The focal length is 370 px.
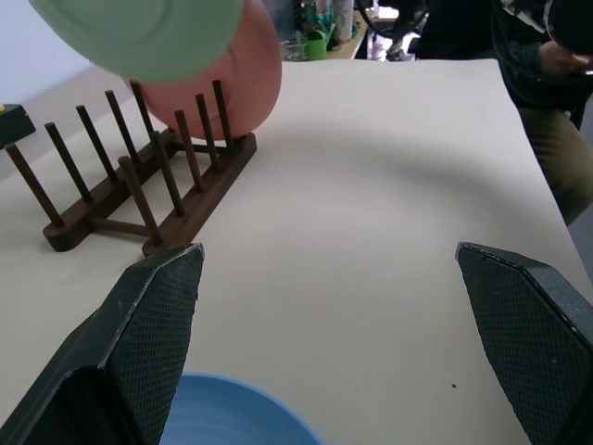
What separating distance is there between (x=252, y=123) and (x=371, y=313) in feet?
0.812

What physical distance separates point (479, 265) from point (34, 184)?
0.333 m

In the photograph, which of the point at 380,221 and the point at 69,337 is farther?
the point at 380,221

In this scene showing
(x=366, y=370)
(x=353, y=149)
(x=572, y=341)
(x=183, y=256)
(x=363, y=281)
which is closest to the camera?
(x=572, y=341)

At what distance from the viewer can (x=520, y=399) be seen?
74 mm

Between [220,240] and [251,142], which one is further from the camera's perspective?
[251,142]

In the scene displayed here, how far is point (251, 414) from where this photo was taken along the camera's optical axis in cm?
18.8

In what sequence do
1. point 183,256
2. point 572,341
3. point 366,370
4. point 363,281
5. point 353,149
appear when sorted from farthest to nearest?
point 353,149 > point 363,281 > point 366,370 > point 183,256 > point 572,341

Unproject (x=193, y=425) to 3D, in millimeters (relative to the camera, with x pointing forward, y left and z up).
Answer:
(191, 54, -105)

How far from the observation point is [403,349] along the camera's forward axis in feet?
0.737

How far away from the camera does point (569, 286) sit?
0.229ft

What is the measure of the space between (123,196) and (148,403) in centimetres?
35.4

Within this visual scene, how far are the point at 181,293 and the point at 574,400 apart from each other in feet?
0.258

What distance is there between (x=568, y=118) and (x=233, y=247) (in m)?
0.988

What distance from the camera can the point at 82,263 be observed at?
0.311 m

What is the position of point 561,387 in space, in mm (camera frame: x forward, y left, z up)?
(63, -45, -28)

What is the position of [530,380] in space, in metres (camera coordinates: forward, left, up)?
(0.070, -0.045, -0.030)

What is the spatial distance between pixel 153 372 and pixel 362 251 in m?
0.239

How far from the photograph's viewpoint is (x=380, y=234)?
310mm

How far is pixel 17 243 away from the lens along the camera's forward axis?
340 mm

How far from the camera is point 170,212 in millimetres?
332

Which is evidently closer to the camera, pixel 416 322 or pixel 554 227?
pixel 416 322

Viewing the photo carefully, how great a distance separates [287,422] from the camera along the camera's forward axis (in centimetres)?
17.9
